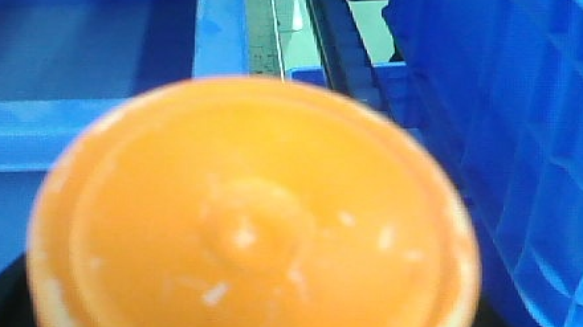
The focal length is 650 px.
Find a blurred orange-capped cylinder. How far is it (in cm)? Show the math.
Position in the image: (252, 237)
Endpoints: (27, 262), (478, 262)
Apparent size = 478 - 27 = 451 px
Real size ~ 5.2 cm
Depth = focal length * real size / apparent size = 650 * 5.2 / 451 = 7.5 cm
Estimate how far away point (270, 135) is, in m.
0.084
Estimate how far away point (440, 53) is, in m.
0.467
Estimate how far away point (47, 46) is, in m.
0.582
